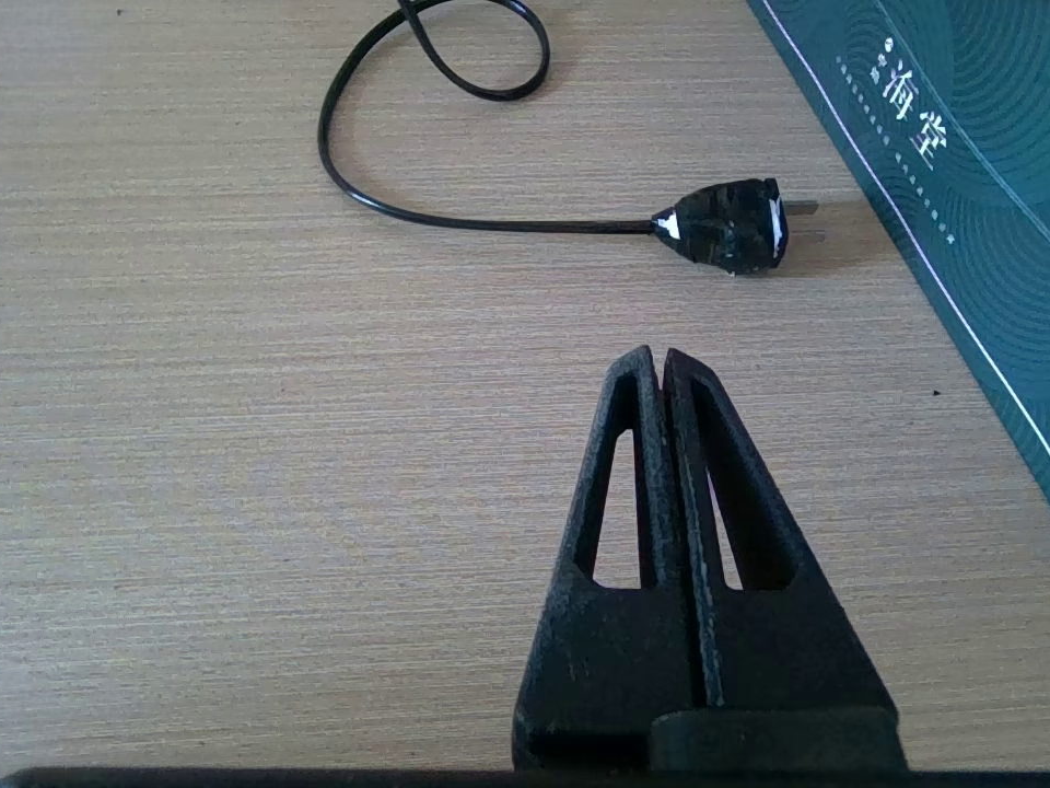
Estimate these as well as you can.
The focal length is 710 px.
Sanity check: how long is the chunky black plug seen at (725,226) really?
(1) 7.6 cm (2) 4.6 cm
2

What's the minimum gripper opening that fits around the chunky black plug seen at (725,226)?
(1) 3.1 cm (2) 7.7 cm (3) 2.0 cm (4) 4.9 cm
1

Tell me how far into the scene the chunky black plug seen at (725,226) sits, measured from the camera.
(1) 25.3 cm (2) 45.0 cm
1

